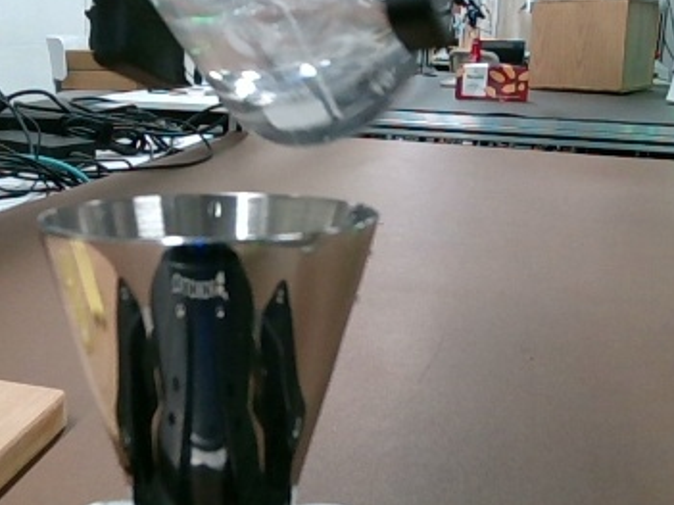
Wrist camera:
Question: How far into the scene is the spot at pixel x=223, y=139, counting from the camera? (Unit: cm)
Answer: Maybe 124.6 centimeters.

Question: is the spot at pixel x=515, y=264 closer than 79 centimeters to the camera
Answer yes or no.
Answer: yes

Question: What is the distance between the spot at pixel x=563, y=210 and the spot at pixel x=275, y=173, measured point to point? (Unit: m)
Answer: It's about 0.366 meters.

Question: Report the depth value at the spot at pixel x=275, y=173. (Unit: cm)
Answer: The camera is 98.0 centimeters from the spot at pixel x=275, y=173.

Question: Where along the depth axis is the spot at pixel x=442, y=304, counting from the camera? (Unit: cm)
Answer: Approximately 51.7 centimeters.

